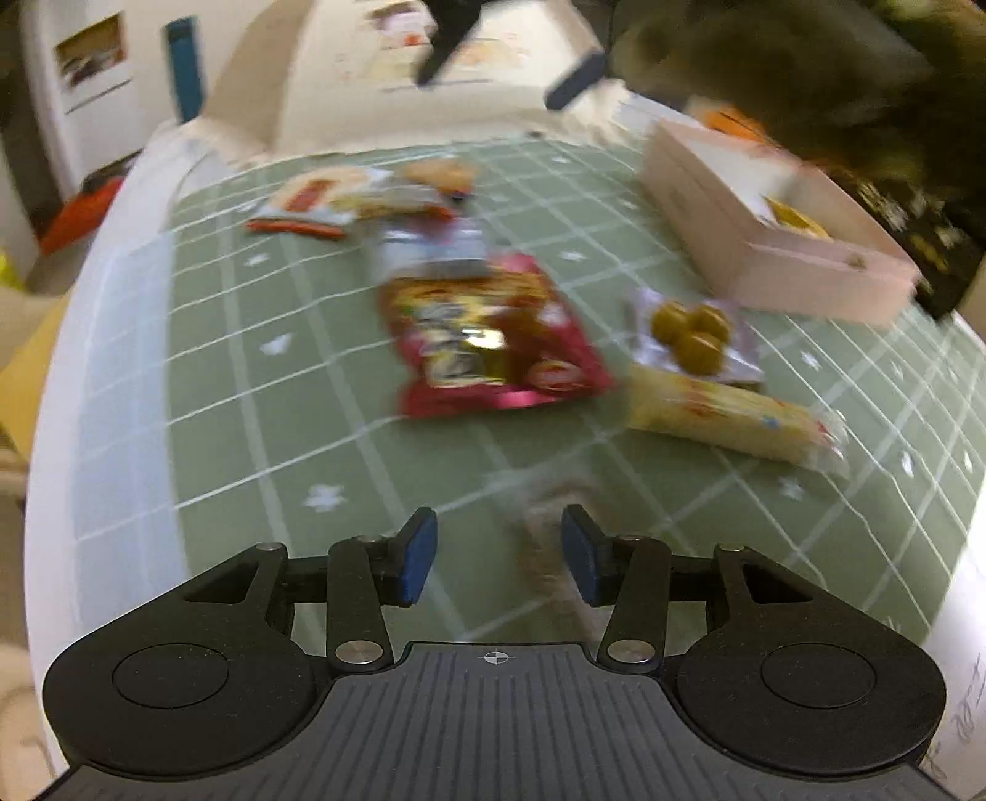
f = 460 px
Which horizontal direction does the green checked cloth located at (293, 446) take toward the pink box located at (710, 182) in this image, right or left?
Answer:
right
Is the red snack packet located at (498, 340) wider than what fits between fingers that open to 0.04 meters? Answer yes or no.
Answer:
yes
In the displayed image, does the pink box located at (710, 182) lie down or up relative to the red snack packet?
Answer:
up
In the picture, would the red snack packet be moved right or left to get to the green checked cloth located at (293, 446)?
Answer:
left
